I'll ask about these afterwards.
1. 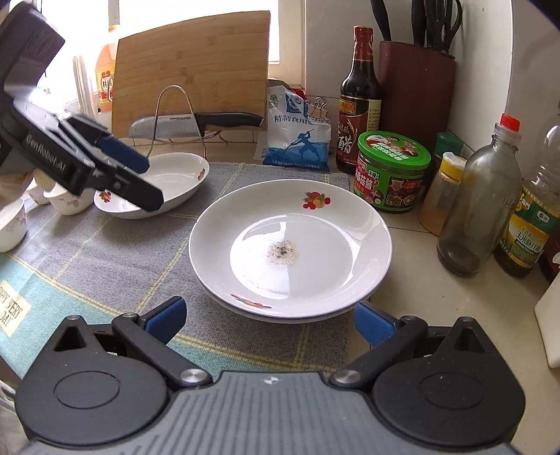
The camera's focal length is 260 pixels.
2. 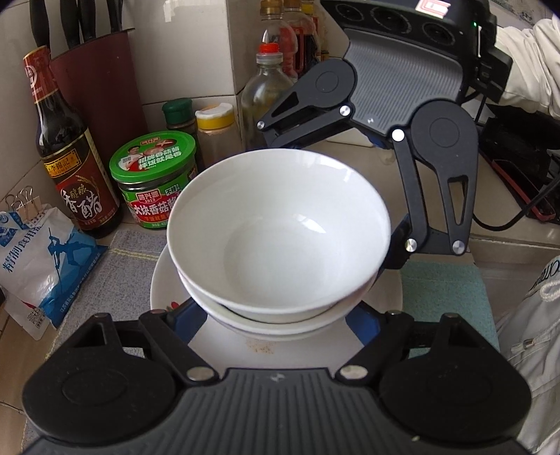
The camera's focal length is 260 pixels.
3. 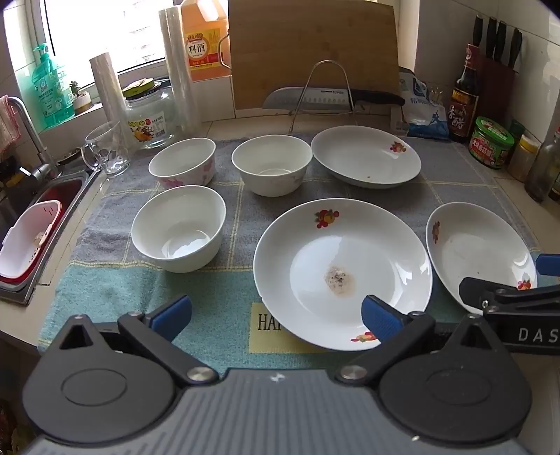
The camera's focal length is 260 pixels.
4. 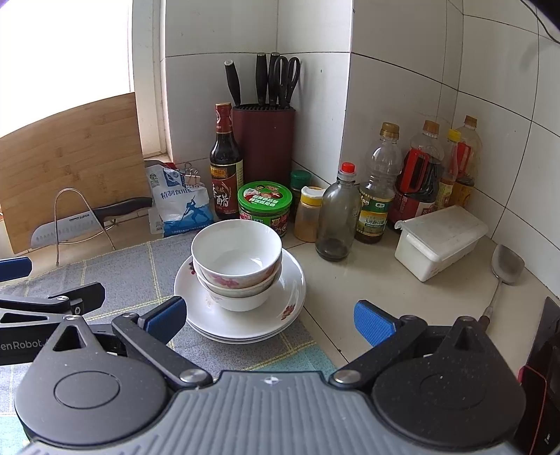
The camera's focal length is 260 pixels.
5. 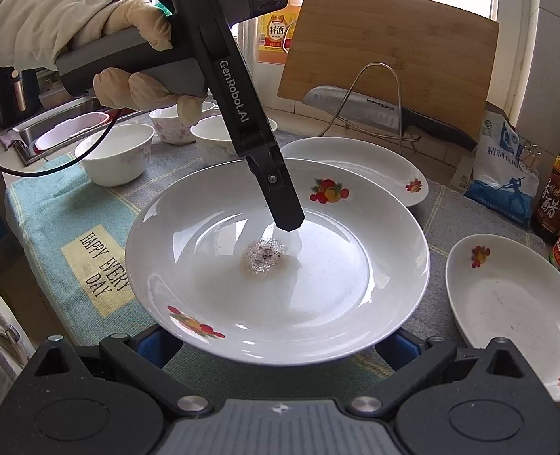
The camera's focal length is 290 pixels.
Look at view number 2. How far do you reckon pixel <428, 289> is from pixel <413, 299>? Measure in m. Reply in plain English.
The actual distance between pixel <428, 289> and pixel <413, 299> is close to 0.022 metres.
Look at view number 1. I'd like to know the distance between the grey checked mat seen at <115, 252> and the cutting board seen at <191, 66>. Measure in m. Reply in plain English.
Measured point to point, the grey checked mat seen at <115, 252> and the cutting board seen at <191, 66> are 0.382 metres apart.
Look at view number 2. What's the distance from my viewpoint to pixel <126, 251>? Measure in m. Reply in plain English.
Pixel <126, 251> sits 0.263 metres from the camera.
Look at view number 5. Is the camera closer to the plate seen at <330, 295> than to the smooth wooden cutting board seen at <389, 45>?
yes
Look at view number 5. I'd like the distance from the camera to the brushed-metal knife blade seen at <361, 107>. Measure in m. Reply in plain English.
The brushed-metal knife blade seen at <361, 107> appears at a camera distance of 0.444 metres.
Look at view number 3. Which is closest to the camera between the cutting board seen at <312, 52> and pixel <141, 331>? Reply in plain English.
For the cutting board seen at <312, 52> versus pixel <141, 331>, closer to the camera is pixel <141, 331>.
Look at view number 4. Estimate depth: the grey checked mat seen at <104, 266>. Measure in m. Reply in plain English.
The z-distance from the camera to the grey checked mat seen at <104, 266> is 0.431 metres.
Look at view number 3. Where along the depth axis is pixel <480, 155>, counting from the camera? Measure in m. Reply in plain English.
Pixel <480, 155> is at a depth of 0.422 metres.
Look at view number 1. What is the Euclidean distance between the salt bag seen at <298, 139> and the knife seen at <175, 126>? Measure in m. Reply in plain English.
The segment joining the salt bag seen at <298, 139> and the knife seen at <175, 126> has a length of 0.245 metres.
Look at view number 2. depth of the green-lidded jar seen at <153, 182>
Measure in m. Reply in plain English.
The distance between the lens and the green-lidded jar seen at <153, 182> is 0.243 metres.
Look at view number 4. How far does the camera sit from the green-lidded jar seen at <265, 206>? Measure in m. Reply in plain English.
The green-lidded jar seen at <265, 206> sits 0.465 metres from the camera.
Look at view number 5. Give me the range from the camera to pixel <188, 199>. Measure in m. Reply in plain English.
The camera's distance to pixel <188, 199> comes out to 0.188 metres.
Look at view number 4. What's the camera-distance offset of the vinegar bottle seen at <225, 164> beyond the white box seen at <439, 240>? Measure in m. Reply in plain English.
Taking the white box seen at <439, 240> as the reference, the vinegar bottle seen at <225, 164> is farther away by 0.109 metres.
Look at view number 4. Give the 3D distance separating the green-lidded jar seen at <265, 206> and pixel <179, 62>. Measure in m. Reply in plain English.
The direct distance between the green-lidded jar seen at <265, 206> and pixel <179, 62> works out to 0.369 metres.
